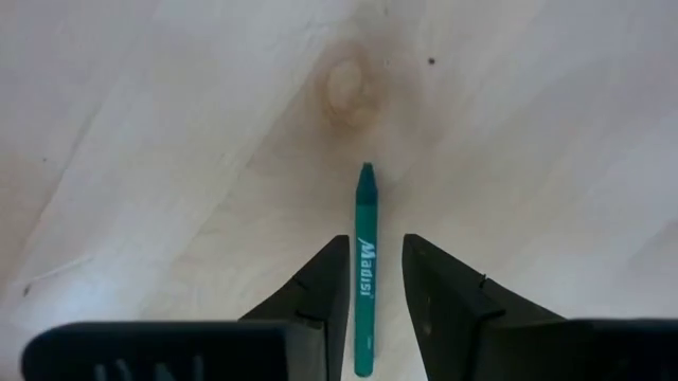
- the surface at (x=631, y=44) distance from lens (inches): 4.3
- the surface at (x=430, y=230) to the surface at (x=23, y=164) dist (inches): 5.7
- viewer distance to the surface at (x=236, y=309) (inches): 5.4
